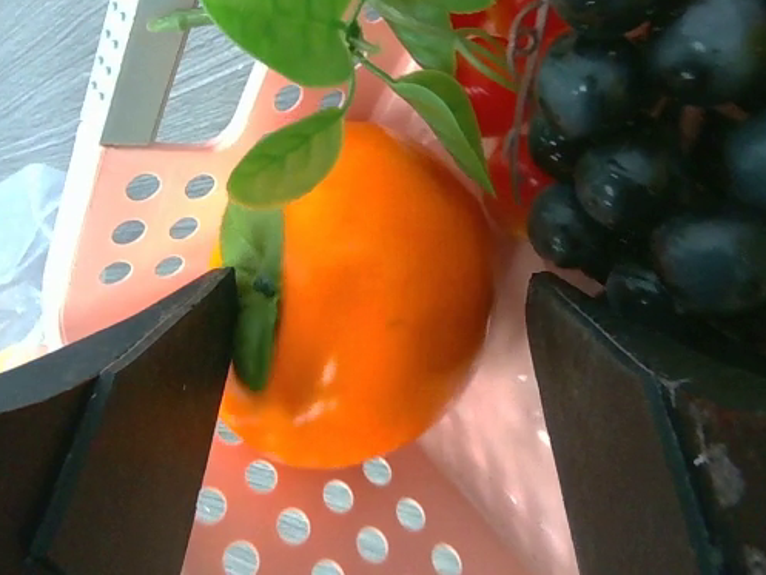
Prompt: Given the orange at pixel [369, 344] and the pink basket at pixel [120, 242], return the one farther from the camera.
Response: the pink basket

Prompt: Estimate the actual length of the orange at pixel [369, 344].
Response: 75 mm

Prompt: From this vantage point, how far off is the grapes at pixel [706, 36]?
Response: 88 mm

